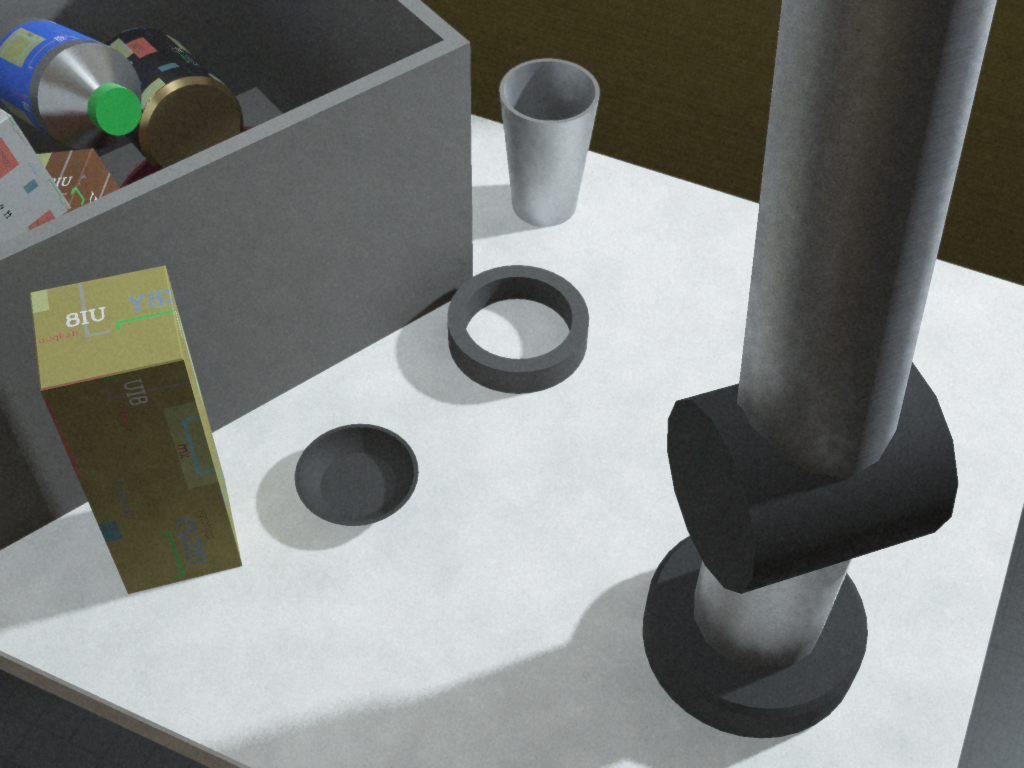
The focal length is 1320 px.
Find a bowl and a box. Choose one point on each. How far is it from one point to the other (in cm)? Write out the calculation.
Bowl: pixel (356, 474), depth ≈ 86.3 cm
Box: pixel (135, 425), depth ≈ 69.1 cm
Difference across the image ≈ 10.2 cm
Depth difference = 86.3 − 69.1 = 17.2 cm
Distance = √(difference across the image² + depth difference²) = √(10.2² + 17.2²) = 20.0 cm
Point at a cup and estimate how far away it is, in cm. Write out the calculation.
Position in the image: (544, 144)
Opposite edges: (550, 59), (550, 226)
Apparent span = 226 − 59 = 167 px
True span ≈ 12.4 cm
Distance from the camera = focal length × true span ÷ apparent span = 1320 × 12.4 ÷ 167 = 98.0 cm
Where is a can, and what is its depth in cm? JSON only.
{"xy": [176, 99], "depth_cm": 87.8}
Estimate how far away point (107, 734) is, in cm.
170.3
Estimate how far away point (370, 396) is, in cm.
90.8
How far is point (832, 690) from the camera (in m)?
0.741
